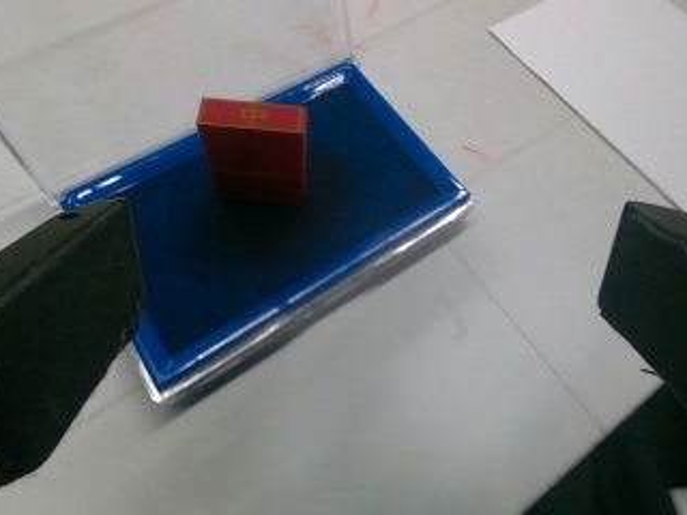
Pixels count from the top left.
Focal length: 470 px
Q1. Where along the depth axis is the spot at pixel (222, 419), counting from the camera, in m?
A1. about 0.157 m

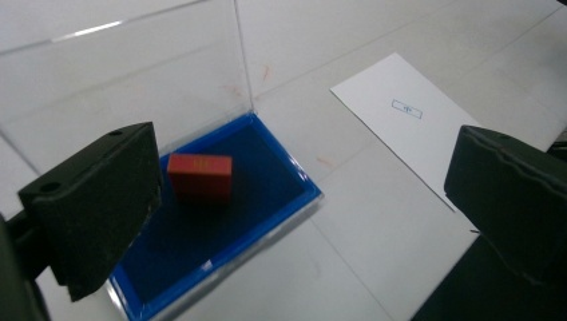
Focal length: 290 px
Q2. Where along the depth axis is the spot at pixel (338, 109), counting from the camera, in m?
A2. about 0.263 m

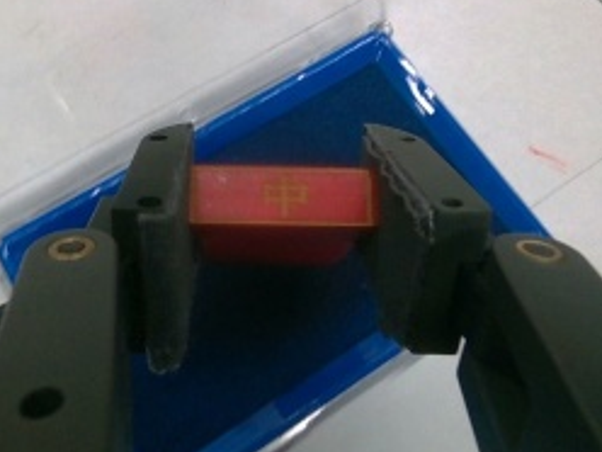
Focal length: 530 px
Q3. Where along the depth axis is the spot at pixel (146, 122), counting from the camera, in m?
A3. about 0.166 m

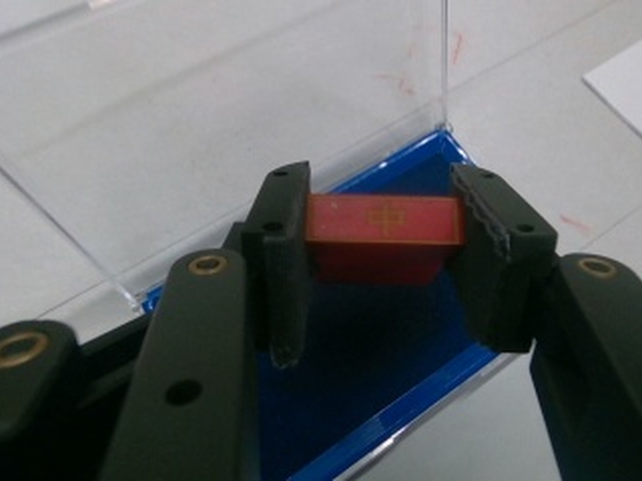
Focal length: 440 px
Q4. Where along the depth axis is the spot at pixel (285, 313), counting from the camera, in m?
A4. about 0.084 m

